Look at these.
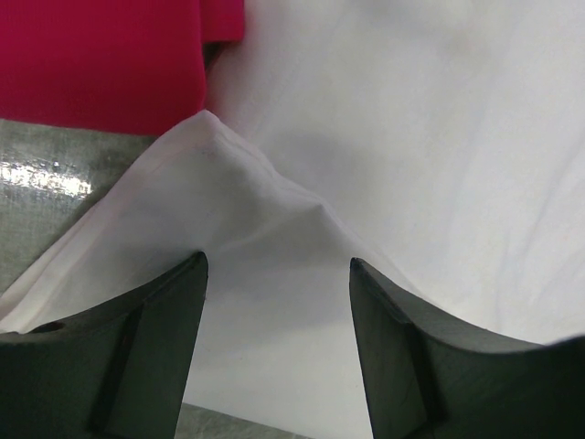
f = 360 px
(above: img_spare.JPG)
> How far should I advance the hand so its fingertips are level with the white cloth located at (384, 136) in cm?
4.8
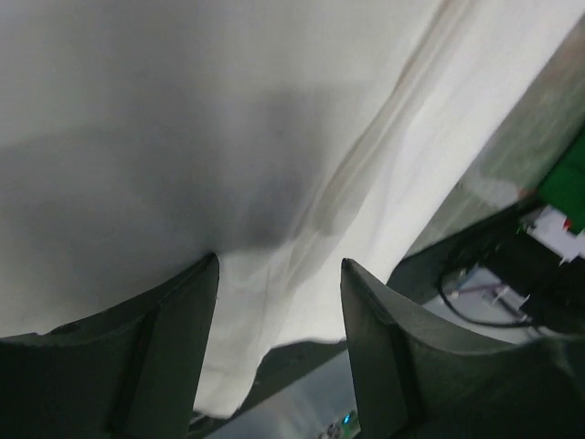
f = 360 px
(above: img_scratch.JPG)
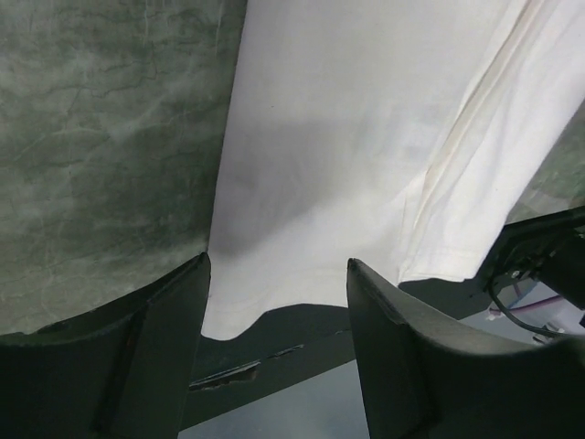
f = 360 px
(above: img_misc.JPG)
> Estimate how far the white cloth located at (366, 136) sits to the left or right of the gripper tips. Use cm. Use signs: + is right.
+4.3
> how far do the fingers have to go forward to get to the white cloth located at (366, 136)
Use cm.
6.7
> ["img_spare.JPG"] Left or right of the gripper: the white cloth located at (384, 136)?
right
